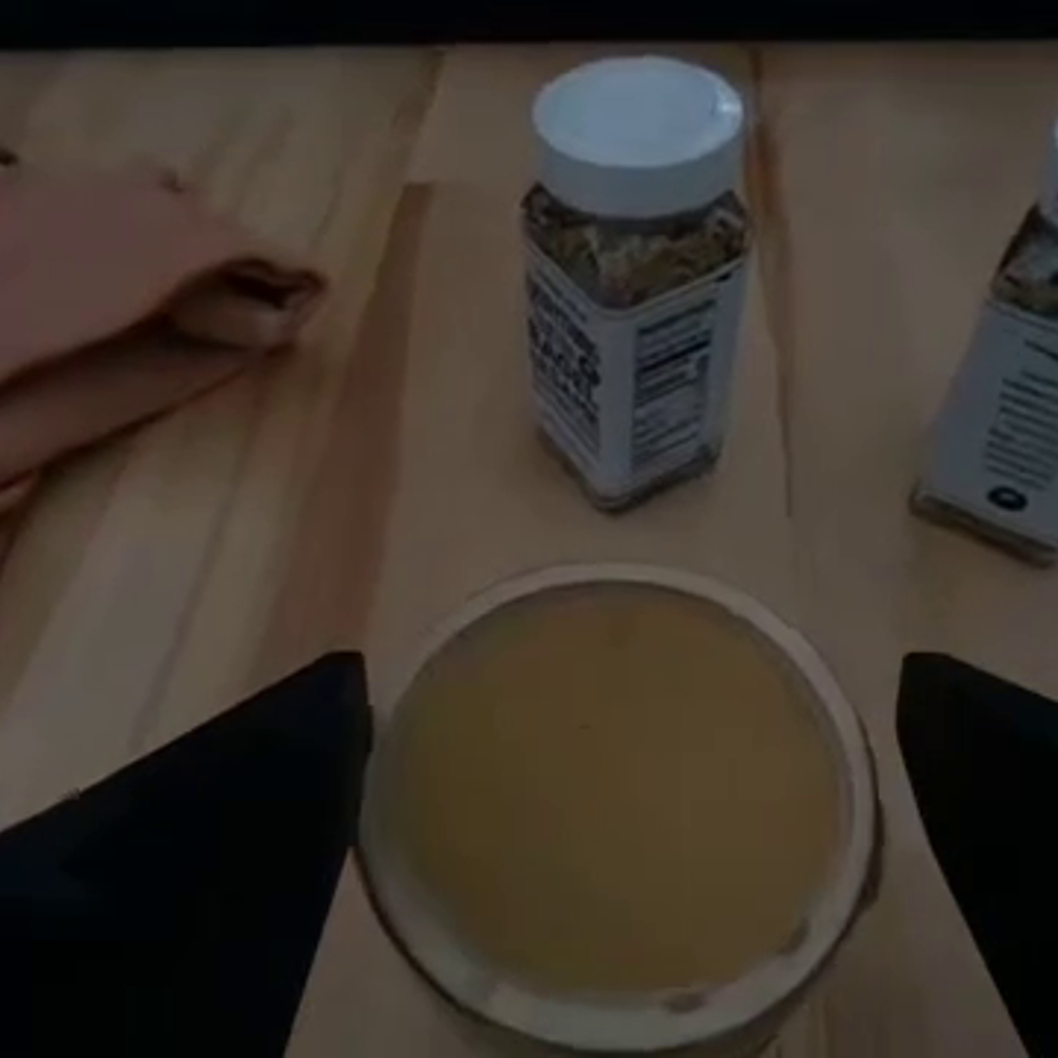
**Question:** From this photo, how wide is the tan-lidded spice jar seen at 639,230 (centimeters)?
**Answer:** 5.3cm

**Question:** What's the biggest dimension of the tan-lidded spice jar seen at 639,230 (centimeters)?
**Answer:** 10.9cm

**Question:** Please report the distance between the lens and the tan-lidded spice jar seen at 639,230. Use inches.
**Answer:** 8.0in

